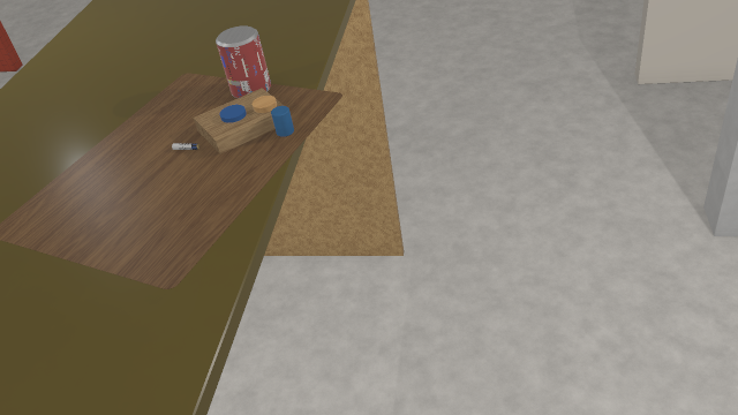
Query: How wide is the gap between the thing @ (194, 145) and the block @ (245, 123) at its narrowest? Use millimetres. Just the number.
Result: 17
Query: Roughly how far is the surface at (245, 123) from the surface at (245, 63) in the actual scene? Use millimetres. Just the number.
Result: 129
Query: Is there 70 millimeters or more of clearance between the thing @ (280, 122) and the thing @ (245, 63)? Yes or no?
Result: Yes.
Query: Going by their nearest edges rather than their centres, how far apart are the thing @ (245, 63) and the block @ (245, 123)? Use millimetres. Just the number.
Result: 17
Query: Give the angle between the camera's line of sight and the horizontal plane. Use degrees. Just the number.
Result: 39
